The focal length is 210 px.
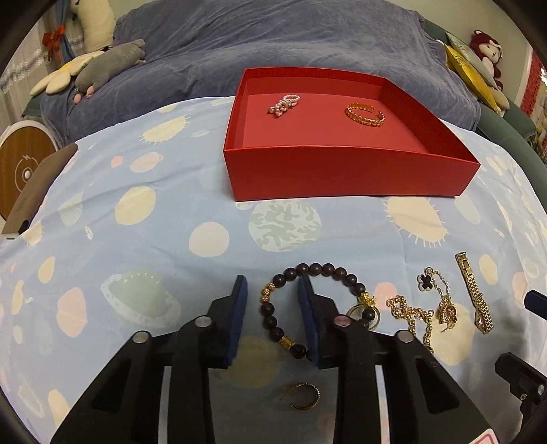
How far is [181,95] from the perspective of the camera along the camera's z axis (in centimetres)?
58.4

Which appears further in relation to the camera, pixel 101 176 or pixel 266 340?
pixel 101 176

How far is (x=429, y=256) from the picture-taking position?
0.437 ft

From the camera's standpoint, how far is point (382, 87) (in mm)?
269

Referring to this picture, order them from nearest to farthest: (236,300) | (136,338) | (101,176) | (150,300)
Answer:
1. (136,338)
2. (236,300)
3. (150,300)
4. (101,176)

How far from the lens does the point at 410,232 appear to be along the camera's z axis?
145mm

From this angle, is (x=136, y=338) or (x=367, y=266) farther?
(x=367, y=266)

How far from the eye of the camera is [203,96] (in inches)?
23.57

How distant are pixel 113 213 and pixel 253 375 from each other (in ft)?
0.584

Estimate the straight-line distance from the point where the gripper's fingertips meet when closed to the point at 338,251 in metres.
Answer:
0.048

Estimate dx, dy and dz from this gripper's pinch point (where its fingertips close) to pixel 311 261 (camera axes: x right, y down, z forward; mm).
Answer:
(24, -14, 3)

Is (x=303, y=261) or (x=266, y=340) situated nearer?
(x=266, y=340)

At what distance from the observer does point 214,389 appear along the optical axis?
0.088 metres

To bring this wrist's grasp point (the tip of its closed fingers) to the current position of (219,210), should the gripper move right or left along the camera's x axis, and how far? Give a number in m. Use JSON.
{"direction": "left", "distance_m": 0.042}

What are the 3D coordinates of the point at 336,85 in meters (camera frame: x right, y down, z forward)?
(0.101, -0.235, 0.276)

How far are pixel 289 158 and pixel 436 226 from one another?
0.465 feet

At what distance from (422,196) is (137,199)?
269 mm

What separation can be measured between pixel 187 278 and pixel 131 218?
0.083 meters

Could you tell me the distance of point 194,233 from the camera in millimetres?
145

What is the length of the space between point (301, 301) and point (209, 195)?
110 millimetres

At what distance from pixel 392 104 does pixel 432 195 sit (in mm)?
198

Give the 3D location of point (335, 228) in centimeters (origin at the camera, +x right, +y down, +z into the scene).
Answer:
(4.4, -0.1, 14.8)

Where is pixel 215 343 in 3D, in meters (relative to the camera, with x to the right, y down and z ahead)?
(-0.022, 0.042, 0.069)

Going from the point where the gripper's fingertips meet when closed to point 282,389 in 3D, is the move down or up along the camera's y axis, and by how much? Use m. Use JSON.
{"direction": "down", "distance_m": 0.051}

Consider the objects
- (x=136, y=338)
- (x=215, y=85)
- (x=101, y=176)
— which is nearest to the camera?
(x=136, y=338)

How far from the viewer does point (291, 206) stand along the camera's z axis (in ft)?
0.519

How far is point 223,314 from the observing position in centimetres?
8.4
